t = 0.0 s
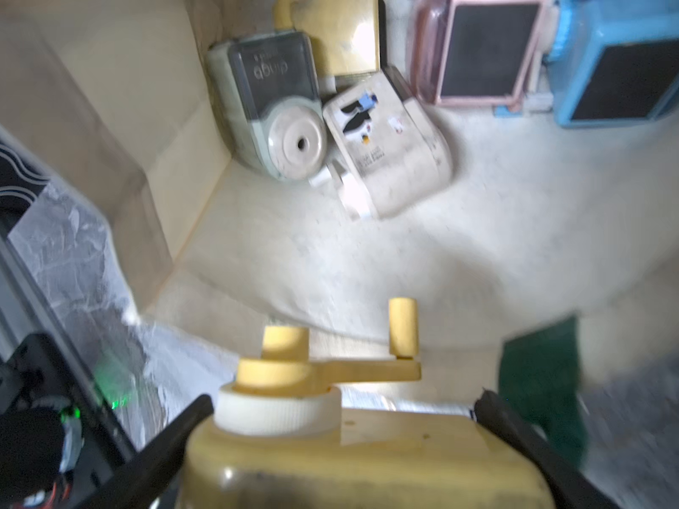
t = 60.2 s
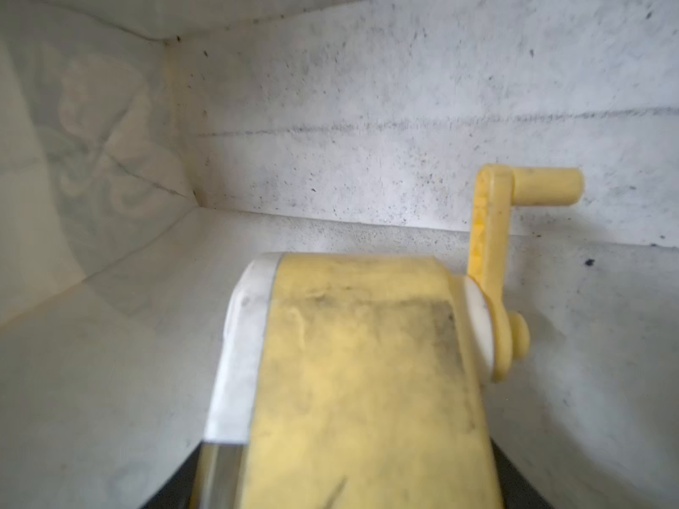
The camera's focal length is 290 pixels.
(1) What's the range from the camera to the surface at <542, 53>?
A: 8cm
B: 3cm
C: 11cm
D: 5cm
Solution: C
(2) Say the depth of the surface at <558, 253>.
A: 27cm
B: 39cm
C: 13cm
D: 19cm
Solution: C
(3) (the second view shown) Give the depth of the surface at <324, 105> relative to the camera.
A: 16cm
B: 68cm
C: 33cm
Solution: A
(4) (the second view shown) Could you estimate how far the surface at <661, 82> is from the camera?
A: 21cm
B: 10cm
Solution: B
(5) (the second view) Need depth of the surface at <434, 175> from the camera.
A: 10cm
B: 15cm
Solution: B
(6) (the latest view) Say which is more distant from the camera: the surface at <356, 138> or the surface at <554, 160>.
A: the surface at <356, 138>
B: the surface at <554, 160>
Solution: A
